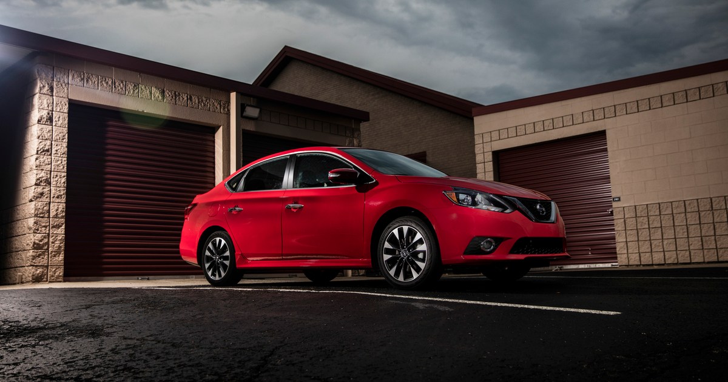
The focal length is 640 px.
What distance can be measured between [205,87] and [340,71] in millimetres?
11290

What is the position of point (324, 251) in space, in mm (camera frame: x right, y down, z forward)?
(-444, 685, 7262)

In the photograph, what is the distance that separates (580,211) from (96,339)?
13936mm

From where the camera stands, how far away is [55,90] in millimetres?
11141

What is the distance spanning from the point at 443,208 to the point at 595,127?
423 inches

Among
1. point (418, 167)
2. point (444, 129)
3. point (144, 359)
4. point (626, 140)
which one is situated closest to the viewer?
point (144, 359)

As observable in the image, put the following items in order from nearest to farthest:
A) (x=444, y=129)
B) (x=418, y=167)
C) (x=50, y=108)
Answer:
(x=418, y=167) → (x=50, y=108) → (x=444, y=129)

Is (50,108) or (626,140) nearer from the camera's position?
(50,108)

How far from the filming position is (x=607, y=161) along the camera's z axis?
15688 millimetres

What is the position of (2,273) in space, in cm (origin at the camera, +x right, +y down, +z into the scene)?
(-638, 145, 1128)

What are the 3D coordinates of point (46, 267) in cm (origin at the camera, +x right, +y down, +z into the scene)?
(-531, 128, 1070)

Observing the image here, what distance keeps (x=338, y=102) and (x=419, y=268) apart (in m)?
18.7

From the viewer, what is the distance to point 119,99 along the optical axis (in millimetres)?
12094

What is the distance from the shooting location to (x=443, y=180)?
21.8 feet

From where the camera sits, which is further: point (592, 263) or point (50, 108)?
point (592, 263)

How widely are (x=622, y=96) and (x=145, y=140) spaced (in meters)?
10.9

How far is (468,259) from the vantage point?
6.23m

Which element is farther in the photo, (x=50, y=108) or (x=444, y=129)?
(x=444, y=129)

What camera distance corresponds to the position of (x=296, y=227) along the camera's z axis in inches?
294

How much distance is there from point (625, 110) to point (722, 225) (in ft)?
11.2

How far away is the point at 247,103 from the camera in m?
14.3

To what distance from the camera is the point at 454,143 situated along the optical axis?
69.8 ft

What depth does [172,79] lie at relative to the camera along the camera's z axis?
514 inches
